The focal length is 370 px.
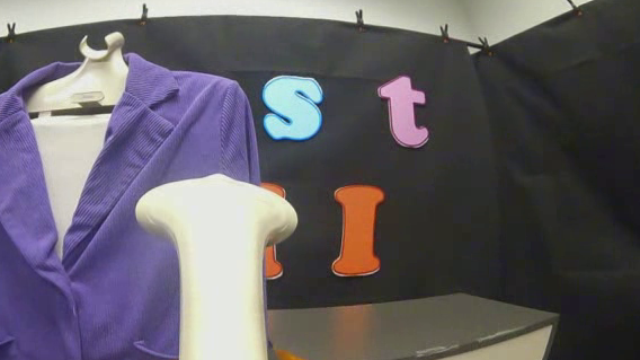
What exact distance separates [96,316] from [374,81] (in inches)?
47.76

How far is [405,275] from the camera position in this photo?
3.875ft

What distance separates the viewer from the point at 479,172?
51.73 inches

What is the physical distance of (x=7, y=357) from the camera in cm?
27.3

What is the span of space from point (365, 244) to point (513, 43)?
115.0cm

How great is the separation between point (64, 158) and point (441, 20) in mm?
2324

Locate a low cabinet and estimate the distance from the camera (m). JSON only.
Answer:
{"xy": [433, 354], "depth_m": 0.461}

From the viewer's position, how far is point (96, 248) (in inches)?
13.61

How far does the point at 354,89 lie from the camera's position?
1259mm

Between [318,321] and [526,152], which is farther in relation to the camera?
[526,152]

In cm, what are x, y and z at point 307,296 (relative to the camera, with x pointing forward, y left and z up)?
(108.7, 2.8, -40.7)

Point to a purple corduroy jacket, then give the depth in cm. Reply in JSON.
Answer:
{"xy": [61, 264], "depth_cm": 32.2}

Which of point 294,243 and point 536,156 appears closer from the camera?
point 294,243

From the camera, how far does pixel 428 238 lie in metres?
1.221

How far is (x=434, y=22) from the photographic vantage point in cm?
204.1

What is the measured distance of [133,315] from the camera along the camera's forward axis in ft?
1.111

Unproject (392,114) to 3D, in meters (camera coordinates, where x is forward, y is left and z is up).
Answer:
(1.274, -0.264, 0.263)

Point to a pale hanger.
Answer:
[89,84]

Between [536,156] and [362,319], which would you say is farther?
[536,156]

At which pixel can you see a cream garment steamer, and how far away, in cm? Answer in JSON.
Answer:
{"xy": [219, 332], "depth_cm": 11.3}

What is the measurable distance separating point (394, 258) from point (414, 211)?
7.53 inches
